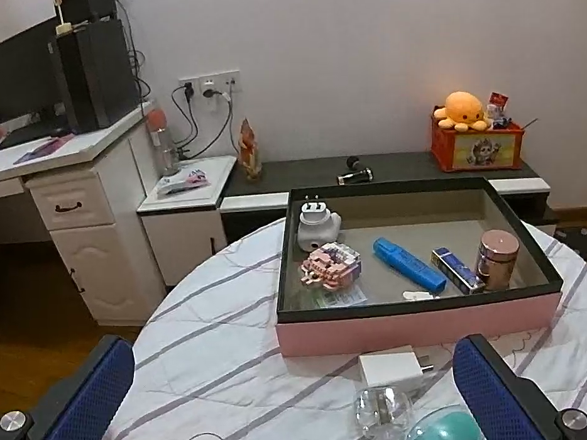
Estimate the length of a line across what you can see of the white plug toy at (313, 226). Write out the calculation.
Real size ≈ 5.1 cm
Endpoints: (299, 225), (340, 229)
Apparent size = √((340 - 299)² + (229 - 225)²) = 41 px
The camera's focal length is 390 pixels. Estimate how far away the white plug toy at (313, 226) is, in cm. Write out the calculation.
Distance = focal length · real size / apparent size = 390 · 5.1 / 41 = 48.5 cm
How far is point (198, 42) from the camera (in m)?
1.32
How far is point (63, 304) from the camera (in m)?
1.54
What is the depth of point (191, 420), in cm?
29.7
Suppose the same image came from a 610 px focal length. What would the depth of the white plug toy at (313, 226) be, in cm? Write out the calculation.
Distance = focal length · real size / apparent size = 610 · 5.1 / 41 = 75.9 cm
